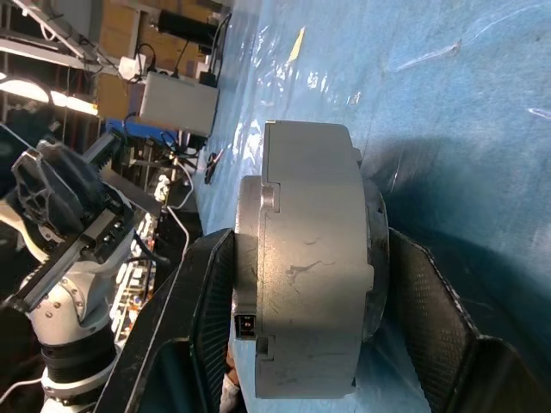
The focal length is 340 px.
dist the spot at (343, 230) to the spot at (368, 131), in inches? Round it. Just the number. 3
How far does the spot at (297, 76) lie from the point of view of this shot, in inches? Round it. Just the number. 10
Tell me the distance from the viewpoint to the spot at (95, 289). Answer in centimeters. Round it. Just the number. 28
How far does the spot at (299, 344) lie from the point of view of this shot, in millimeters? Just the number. 82
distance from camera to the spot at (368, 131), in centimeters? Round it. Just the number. 15
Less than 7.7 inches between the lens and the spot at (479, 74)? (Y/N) Y
